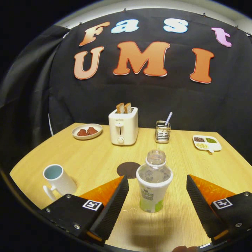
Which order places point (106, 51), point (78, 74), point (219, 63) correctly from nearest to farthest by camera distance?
1. point (219, 63)
2. point (106, 51)
3. point (78, 74)

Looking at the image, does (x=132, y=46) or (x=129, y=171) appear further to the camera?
(x=132, y=46)

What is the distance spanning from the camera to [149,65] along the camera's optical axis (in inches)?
22.64

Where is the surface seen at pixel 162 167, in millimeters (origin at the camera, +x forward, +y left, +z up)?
(147, -49, -69)

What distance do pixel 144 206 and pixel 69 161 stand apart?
34.9cm

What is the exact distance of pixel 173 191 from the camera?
244mm

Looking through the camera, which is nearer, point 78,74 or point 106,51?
point 106,51

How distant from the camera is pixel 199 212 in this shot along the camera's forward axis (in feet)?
0.20

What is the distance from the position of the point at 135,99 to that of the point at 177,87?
271 mm

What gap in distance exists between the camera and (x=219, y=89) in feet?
1.67

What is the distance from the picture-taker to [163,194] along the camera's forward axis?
6.03 inches

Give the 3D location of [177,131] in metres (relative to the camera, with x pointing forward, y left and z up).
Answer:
(0.661, -0.313, -0.038)

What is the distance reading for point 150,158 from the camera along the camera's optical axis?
0.15 metres

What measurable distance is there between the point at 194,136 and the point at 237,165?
0.30 metres

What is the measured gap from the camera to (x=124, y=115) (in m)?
0.48

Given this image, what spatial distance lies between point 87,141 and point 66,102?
576mm

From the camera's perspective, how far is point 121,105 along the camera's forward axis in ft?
1.83

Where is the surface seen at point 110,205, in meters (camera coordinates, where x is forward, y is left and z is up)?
(0.076, 0.020, -0.075)

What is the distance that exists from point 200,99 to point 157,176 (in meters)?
0.65

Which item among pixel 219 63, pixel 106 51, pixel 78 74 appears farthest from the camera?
pixel 78 74

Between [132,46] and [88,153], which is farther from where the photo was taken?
[132,46]

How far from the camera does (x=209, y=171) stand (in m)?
0.29

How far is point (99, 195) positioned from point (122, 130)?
0.40 m
